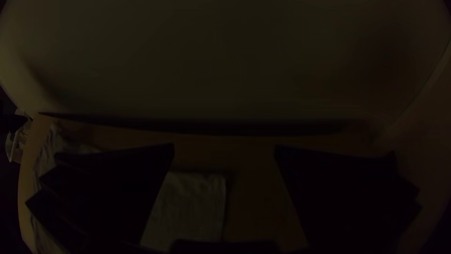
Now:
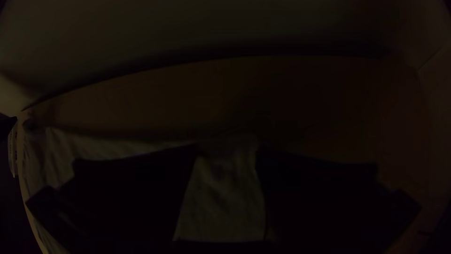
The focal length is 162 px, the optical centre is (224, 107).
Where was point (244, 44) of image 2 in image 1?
[227, 127]
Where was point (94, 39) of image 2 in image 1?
[141, 104]
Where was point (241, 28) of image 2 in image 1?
[226, 118]
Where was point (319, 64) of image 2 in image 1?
[265, 142]
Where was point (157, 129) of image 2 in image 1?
[176, 165]
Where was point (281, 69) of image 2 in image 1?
[242, 144]
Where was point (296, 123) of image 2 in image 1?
[245, 171]
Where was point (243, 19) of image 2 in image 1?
[227, 114]
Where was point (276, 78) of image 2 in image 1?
[239, 149]
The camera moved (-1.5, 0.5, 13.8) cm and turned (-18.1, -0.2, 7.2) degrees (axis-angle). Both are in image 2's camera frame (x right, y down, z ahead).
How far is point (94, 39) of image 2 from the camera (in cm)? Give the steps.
Match in image 1: (141, 104)
Lens distortion: too large to triangulate
Depth ≈ 12.4 cm
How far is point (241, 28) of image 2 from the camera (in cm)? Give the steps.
Match in image 1: (226, 118)
Lens distortion: too large to triangulate
Depth ≈ 14.2 cm
